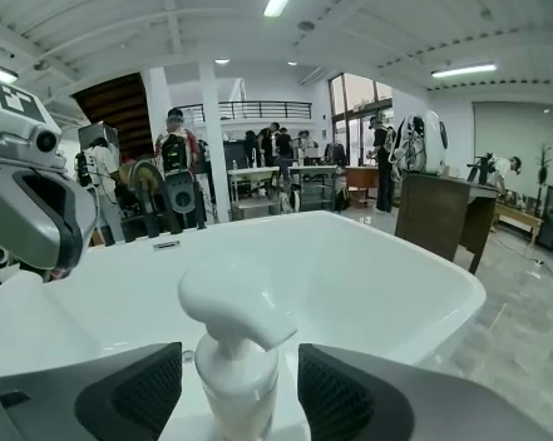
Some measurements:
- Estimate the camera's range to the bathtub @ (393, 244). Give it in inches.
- ~22.3 inches.
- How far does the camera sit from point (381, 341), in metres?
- ~0.509 metres.
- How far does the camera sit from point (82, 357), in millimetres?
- ~412 millimetres.
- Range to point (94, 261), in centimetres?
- ~53.3 centimetres.
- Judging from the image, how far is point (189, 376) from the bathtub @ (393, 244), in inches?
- ~34.4 inches.
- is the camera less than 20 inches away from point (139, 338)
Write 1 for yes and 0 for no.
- 0
